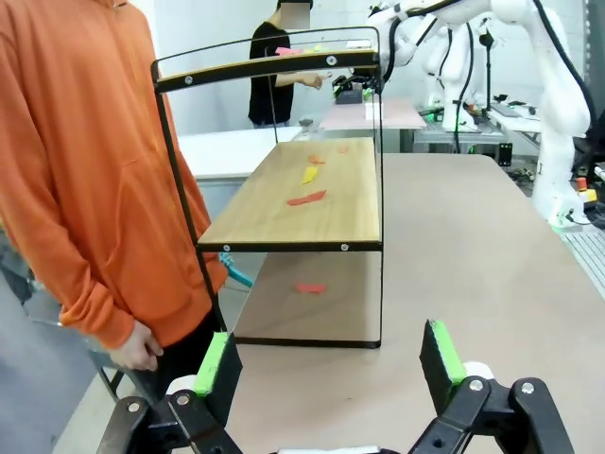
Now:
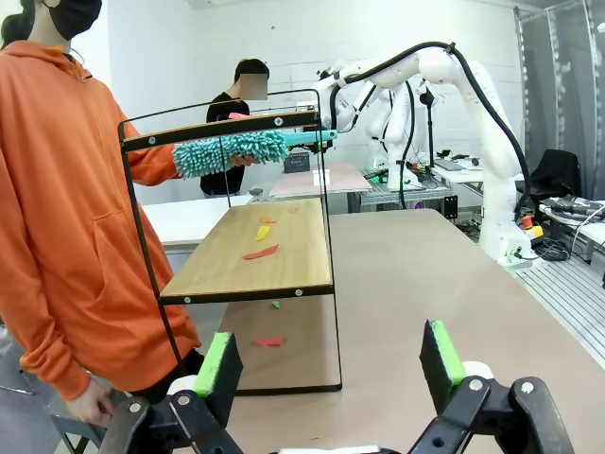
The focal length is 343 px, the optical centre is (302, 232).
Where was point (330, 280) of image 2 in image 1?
[379, 235]
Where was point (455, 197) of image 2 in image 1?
[510, 144]
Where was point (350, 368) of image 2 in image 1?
[391, 324]
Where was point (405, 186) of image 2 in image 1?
[460, 128]
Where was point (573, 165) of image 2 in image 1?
out of view
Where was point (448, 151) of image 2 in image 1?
[505, 96]
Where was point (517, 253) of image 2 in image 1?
[569, 216]
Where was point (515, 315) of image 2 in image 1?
[562, 287]
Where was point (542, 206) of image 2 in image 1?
[597, 169]
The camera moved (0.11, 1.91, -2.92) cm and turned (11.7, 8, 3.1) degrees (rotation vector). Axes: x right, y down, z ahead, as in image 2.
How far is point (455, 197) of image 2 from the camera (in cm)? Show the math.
Same point in image 1: (510, 144)
Lens distortion: too large to triangulate
Depth by eye ≈ 205.6 cm
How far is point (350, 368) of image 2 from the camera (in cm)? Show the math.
Same point in image 1: (391, 324)
Lens distortion: too large to triangulate
Depth by eye ≈ 45.4 cm
